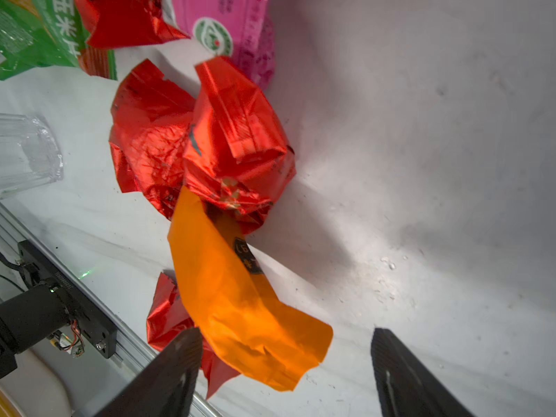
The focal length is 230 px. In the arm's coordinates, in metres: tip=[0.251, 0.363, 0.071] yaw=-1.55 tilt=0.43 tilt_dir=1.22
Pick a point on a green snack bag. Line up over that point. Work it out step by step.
Green snack bag: pixel (29, 33)
Going straight down, the gripper lands at: (324, 272)
Error right in the picture ≈ -0.197 m
Error up in the picture ≈ 0.131 m
Picture right, in the arm's axes = (cos(yaw), sin(yaw)) = (cos(-1.55), sin(-1.55)) = (0.021, -1.000)
Picture up, in the arm's axes = (-sin(yaw), cos(yaw)) = (1.000, 0.021)
Move = error right × picture right + error up × picture up = -0.197 × (0.021, -1.000) + 0.131 × (1.000, 0.021) = (0.127, 0.200) m
Goal = tip + move = (0.251, 0.363) + (0.127, 0.200) = (0.378, 0.563) m
Length of the move = √(0.127² + 0.200²) = 0.237 m
Lined up to begin with (within 0.02 m)? 0.237 ≥ 0.02, so no
